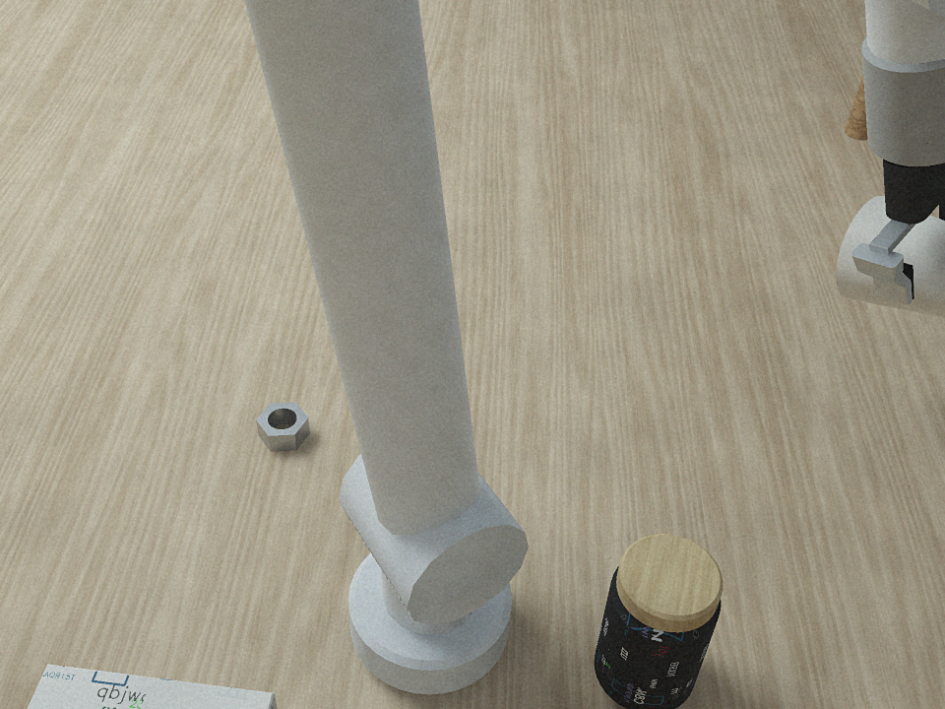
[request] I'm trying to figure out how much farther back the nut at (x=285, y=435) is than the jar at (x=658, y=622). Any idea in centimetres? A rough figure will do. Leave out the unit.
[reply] 19
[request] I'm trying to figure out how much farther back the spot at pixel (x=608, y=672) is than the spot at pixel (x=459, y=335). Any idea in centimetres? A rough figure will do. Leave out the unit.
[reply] 13
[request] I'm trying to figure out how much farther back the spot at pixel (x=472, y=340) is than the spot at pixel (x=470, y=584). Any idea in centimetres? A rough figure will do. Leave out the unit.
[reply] 28
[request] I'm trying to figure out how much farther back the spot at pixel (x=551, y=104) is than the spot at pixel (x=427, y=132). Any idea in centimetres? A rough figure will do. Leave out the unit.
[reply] 74
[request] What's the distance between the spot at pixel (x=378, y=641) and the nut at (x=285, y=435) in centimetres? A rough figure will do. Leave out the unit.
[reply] 19
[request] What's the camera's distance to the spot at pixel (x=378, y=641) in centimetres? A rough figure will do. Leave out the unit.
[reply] 61
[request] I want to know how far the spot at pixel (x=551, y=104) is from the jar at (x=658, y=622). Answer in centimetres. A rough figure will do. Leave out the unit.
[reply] 70
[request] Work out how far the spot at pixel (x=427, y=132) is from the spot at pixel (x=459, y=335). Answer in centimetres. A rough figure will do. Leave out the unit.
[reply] 11
